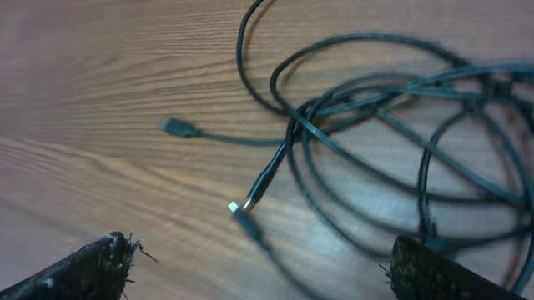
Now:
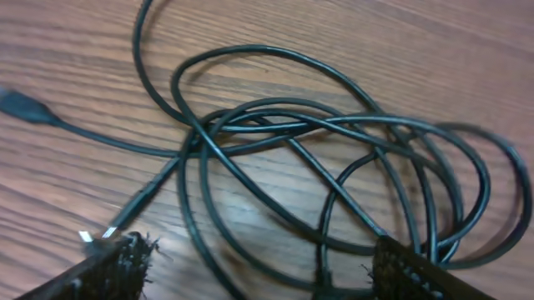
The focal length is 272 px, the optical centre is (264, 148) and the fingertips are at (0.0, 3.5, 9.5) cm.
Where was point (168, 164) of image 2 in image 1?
[278, 151]
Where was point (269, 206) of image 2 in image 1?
[366, 170]
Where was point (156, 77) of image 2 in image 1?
[258, 86]
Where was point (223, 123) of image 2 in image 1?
[315, 110]
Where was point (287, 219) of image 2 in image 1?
[384, 179]
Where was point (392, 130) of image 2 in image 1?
[488, 80]
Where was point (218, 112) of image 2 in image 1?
[309, 102]
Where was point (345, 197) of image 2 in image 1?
[439, 155]
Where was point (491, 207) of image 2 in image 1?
out of view
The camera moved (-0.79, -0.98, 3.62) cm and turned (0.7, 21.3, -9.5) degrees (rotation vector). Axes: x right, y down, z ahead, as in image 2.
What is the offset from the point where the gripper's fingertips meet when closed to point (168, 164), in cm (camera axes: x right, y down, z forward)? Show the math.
In image 1: (278, 151)
Lens distortion: small
Corrected for the turn = (278, 151) rotated by (-0.7, -21.3, 9.5) degrees = (173, 148)
Shift in y = 148 − 164 = -16 px
Pixels from centre = 148 − 148 = 0 px
Depth = (focal length × move down − pixels from centre × move ahead) ÷ shift = (272 × (-0.98) − 0 × 3.62) ÷ (-16) = (-266.56 − 0) ÷ (-16) = -266.56 ÷ (-16) = 16.7 cm
Right of the camera = (x − centre x) × depth ÷ focal length = (168 − 264) × 16.7 ÷ 272 = -5.9 cm
Down from the camera = (y − centre y) × depth ÷ focal length = (164 − 148) × 16.7 ÷ 272 = 1.0 cm
Offset = (right, down, depth) − fingertips = (-5.9, 1.0, 16.7) − (0.0, 3.5, 9.5) = (-5.9, -2.5, 7.2) cm
Between the fingers? no
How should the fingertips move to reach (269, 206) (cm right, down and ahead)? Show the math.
In image 1: (366, 170)
Lens distortion: small
Corrected for the turn = (366, 170) rotated by (-0.7, -21.3, 9.5) degrees = (256, 179)
Shift in y = 179 − 206 = -27 px
Pixels from centre = 179 − 148 = 31 px
Depth = (focal length × move down − pixels from centre × move ahead) ÷ shift = (272 × (-0.98) − 31 × 3.62) ÷ (-27) = (-266.56 − 112.22) ÷ (-27) = -378.78 ÷ (-27) = 14.0 cm
Right of the camera = (x − centre x) × depth ÷ focal length = (269 − 264) × 14.0 ÷ 272 = 0.3 cm
Down from the camera = (y − centre y) × depth ÷ focal length = (206 − 148) × 14.0 ÷ 272 = 3.0 cm
Offset = (right, down, depth) − fingertips = (0.3, 3.0, 14.0) − (0.0, 3.5, 9.5) = (0.3, -0.5, 4.5) cm
Between the fingers? no
